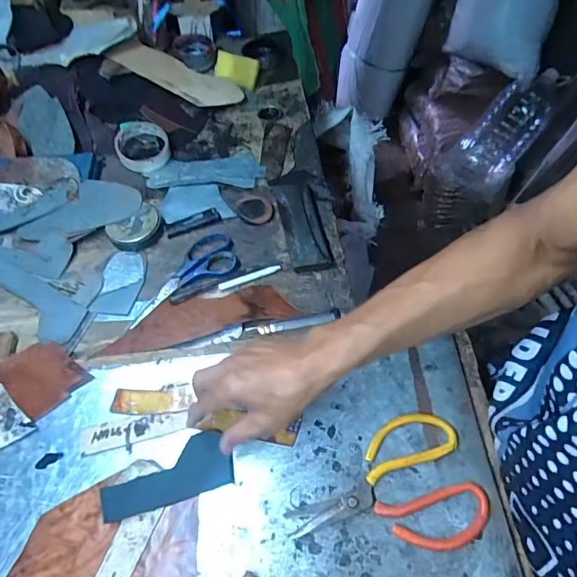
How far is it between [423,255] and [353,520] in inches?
56.84

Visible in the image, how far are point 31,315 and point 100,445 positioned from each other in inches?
8.71

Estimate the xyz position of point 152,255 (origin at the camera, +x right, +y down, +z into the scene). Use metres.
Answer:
(-0.193, -0.047, 0.631)

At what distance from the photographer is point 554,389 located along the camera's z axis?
0.316 metres

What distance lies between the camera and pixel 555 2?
1.493 metres

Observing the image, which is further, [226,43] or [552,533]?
[226,43]

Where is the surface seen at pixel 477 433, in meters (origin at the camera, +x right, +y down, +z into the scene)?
(0.189, 0.144, 0.445)

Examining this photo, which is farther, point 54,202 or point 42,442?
point 54,202

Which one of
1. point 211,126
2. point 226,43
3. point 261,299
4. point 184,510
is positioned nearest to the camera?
point 184,510

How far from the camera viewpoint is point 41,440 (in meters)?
0.476

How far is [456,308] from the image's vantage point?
15.29 inches

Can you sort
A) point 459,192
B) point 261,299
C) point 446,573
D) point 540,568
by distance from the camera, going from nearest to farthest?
1. point 540,568
2. point 446,573
3. point 261,299
4. point 459,192

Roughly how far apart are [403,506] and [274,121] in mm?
645

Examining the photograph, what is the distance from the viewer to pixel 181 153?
767 millimetres

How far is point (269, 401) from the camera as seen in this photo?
1.296 ft

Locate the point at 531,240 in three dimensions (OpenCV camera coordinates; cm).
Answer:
(19.9, -3.9, 36.6)

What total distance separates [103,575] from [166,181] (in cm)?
54.0

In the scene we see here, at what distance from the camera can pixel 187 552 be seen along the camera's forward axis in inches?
16.29

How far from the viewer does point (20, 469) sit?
463mm

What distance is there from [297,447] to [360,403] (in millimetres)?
80

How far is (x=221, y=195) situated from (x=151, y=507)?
0.433m

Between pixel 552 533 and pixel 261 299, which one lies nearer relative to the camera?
pixel 552 533

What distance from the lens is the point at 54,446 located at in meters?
0.473
